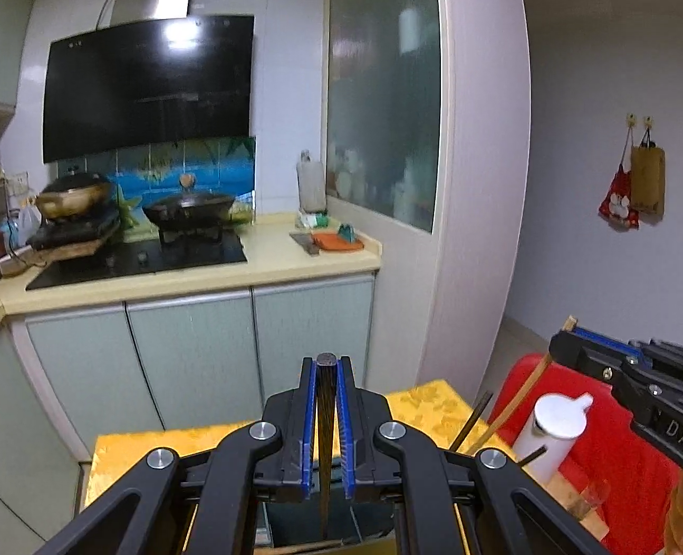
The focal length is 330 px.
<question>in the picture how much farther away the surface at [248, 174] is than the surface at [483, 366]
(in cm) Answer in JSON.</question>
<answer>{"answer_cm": 28.7}</answer>
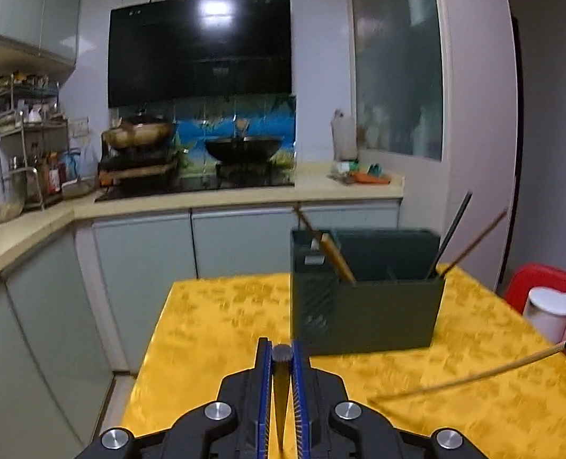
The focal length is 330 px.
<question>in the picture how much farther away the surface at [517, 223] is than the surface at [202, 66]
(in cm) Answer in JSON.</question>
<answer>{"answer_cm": 65.2}</answer>
